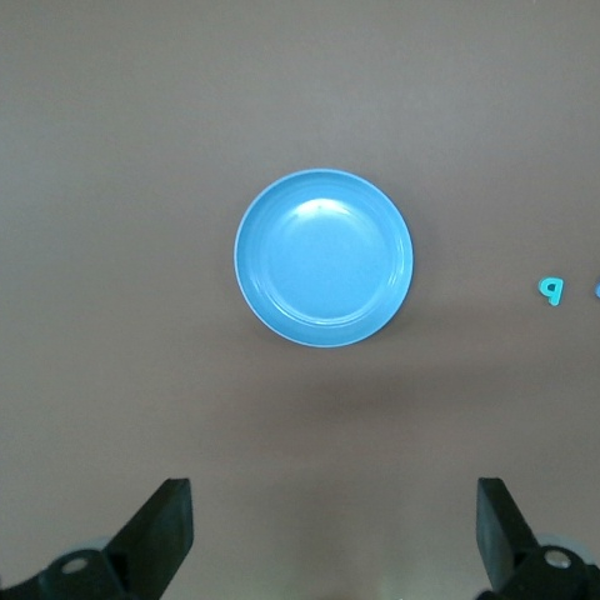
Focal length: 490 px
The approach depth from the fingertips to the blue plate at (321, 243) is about 39.7 centimeters.
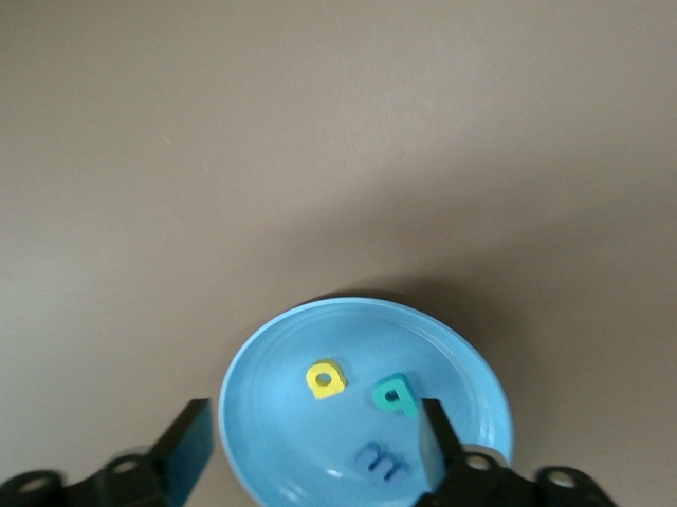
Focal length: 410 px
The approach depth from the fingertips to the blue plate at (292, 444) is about 13.4 centimeters.
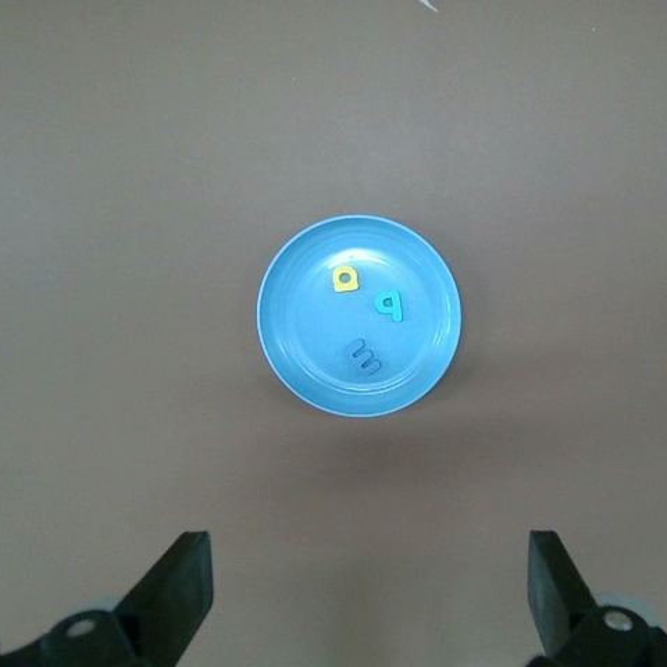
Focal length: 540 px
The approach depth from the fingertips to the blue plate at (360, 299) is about 38.2 centimeters.
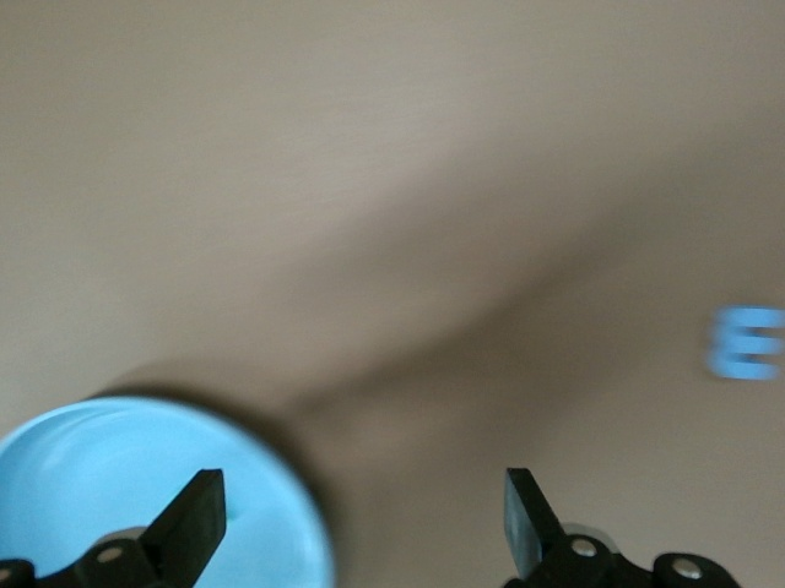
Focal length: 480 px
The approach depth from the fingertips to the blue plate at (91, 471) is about 9.8 centimeters.
